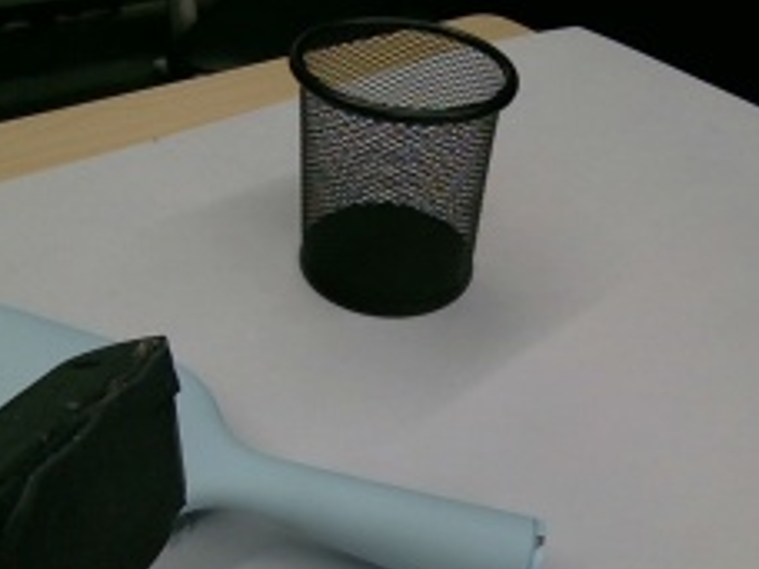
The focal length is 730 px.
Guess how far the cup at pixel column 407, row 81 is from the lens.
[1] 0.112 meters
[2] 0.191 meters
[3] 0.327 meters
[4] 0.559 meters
[3] 0.327 meters
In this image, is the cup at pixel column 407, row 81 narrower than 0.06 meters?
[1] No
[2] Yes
[1] No
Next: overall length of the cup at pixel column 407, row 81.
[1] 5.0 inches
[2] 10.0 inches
[1] 5.0 inches
